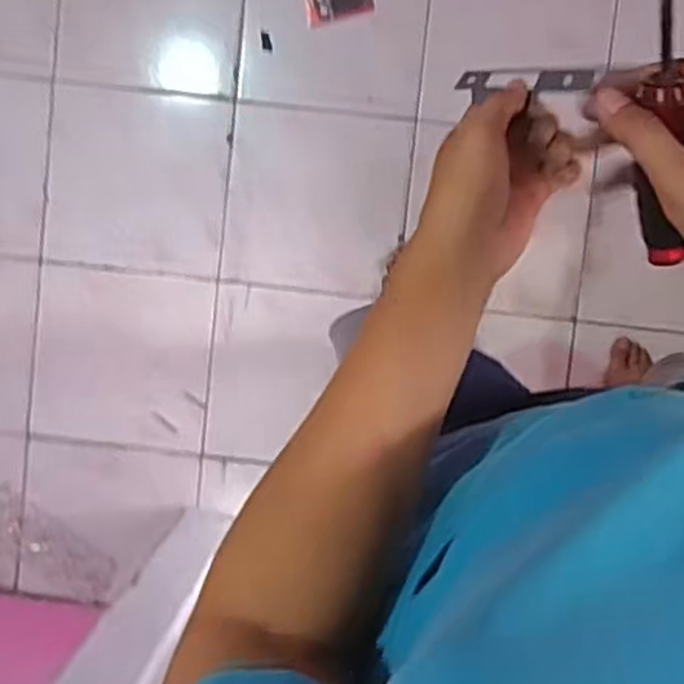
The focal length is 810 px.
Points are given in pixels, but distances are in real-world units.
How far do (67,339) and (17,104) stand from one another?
0.404m

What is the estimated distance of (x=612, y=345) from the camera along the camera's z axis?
132.2cm

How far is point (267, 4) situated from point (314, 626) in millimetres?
1129

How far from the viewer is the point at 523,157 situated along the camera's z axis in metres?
0.504

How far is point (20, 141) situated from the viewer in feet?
4.541

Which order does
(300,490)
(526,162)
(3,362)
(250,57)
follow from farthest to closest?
(3,362) → (250,57) → (526,162) → (300,490)

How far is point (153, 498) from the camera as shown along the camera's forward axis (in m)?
1.478

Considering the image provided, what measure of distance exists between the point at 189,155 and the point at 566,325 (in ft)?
2.278

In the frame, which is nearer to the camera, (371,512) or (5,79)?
(371,512)

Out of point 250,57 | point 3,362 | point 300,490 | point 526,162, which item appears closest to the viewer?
point 300,490

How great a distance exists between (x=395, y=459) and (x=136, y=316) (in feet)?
3.520

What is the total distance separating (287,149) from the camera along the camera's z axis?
52.60 inches

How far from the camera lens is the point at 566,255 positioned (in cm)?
130.0

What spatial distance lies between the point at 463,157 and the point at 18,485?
4.090 ft

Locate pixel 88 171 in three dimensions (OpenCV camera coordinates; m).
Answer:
(-0.422, -0.295, 1.385)

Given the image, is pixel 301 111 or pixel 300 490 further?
pixel 301 111

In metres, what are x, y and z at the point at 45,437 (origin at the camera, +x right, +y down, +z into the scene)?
(-0.505, 0.156, 1.474)

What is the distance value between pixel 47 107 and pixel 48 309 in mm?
341

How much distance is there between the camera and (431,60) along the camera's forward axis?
1296 mm

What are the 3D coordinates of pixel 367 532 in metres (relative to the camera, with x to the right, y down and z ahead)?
(0.015, 0.094, 0.424)

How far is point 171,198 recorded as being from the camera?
1.381 meters

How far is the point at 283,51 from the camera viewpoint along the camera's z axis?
4.269 ft
